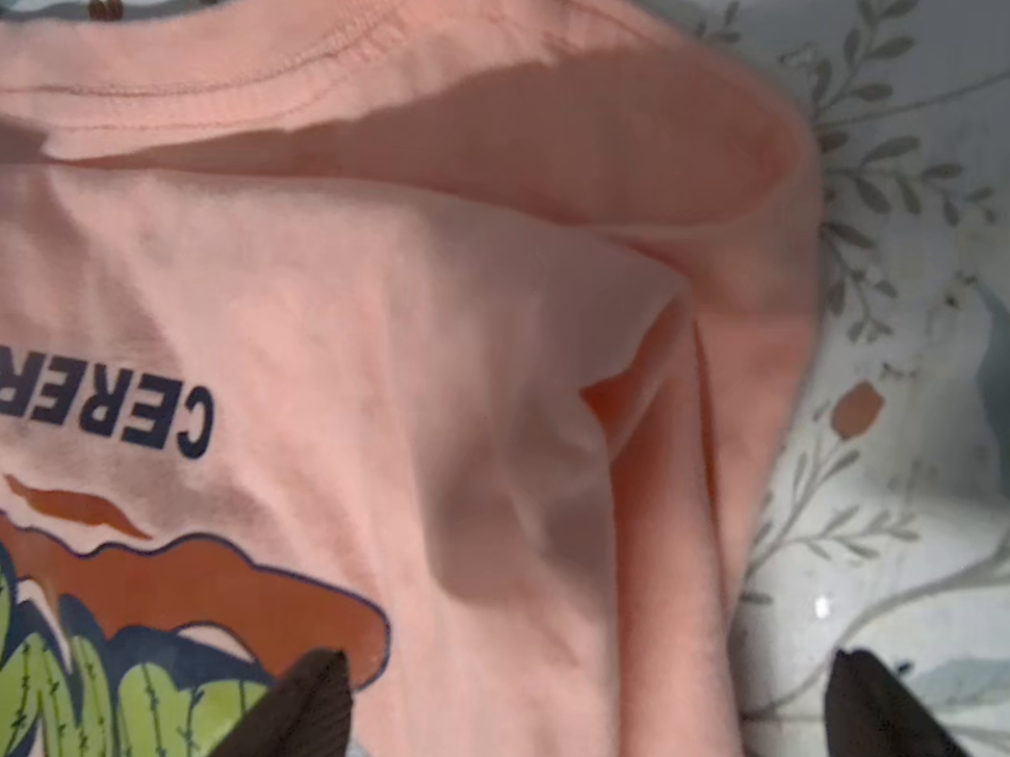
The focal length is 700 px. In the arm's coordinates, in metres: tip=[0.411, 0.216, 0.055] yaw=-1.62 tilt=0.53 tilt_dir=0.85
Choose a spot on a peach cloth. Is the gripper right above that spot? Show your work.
Peach cloth: at (407, 197)
Spot straight below the gripper: (619, 632)
Error right in the picture ≈ -0.041 m
Error up in the picture ≈ 0.060 m
Picture right, in the arm's axes = (cos(yaw), sin(yaw)) = (cos(-1.62), sin(-1.62)) = (-0.049, -0.999)
Picture up, in the arm's axes = (-sin(yaw), cos(yaw)) = (0.999, -0.049)
Move = error right * picture right + error up * picture up = -0.041 * (-0.049, -0.999) + 0.060 * (0.999, -0.049) = (0.062, 0.038) m
Goal = tip + move = (0.411, 0.216) + (0.062, 0.038) = (0.473, 0.254) m
Distance to move = sqrt(0.062^2 + 0.038^2) = 0.073 m
Lined up (within 0.02 m)? 0.073 >= 0.02, so no
